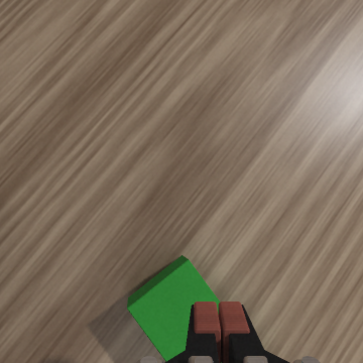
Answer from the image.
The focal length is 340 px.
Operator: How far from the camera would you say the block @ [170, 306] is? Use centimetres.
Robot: approximately 18.8cm
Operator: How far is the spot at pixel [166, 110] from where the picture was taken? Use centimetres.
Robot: approximately 23.1cm
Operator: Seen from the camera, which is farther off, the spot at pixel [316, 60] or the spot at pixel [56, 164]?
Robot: the spot at pixel [316, 60]
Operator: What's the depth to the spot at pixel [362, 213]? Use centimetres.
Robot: approximately 24.1cm
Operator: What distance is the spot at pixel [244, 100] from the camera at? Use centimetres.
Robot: approximately 24.0cm
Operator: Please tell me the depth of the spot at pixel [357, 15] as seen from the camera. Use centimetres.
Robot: approximately 26.1cm
